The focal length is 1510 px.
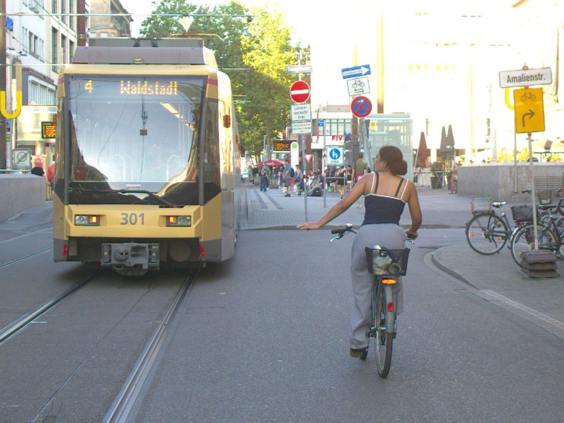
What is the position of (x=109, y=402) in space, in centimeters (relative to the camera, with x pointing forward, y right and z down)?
(1008, -115, 127)

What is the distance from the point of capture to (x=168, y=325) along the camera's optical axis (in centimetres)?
1536

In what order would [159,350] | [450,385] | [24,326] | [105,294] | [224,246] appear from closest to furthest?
[450,385] → [159,350] → [24,326] → [105,294] → [224,246]

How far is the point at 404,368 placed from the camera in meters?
10.6

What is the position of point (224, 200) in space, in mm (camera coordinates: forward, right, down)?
(20194, -772, -146)

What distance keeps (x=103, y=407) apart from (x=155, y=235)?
964 centimetres

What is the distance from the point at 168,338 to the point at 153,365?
185 centimetres

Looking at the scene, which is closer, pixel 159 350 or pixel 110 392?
pixel 110 392

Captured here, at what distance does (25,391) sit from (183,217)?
29.9 ft

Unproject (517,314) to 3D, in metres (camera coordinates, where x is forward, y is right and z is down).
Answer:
(16.56, 2.58, 1.13)

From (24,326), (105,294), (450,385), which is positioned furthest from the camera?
(105,294)

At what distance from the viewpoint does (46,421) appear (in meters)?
9.28

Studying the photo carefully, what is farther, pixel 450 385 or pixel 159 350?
pixel 159 350

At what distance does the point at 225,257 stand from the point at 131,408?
34.1 ft

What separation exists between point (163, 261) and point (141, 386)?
27.6 ft

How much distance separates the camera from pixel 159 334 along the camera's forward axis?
14363mm

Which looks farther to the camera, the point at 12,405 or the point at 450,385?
the point at 450,385

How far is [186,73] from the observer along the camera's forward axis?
20.2 metres

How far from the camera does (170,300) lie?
18050 mm

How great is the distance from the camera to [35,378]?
36.9 ft

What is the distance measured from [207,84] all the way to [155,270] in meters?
2.72

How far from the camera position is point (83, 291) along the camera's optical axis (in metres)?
19.8

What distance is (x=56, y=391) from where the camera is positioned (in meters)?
10.4
